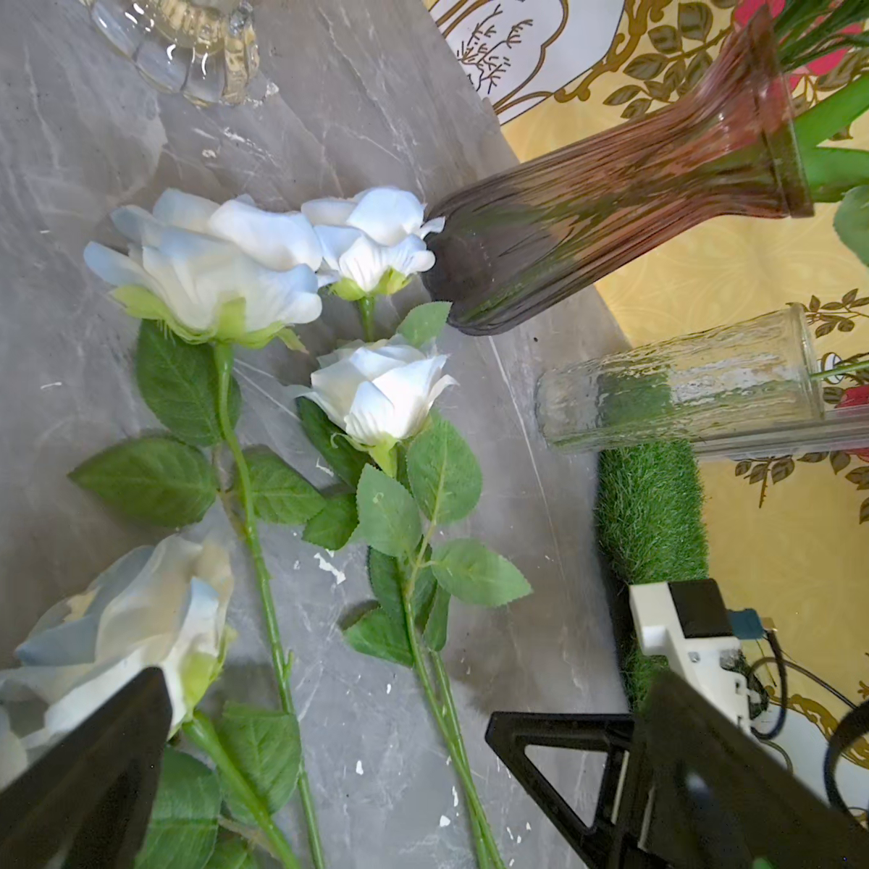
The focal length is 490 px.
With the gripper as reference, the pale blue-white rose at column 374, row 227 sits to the left.
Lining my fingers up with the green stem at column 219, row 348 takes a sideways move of 3 inches left.
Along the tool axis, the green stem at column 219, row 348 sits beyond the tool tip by 6 inches.
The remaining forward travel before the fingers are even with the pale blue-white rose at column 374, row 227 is 7 inches.
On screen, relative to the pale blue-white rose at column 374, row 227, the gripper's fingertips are lower.
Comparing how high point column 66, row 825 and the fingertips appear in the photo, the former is lower.
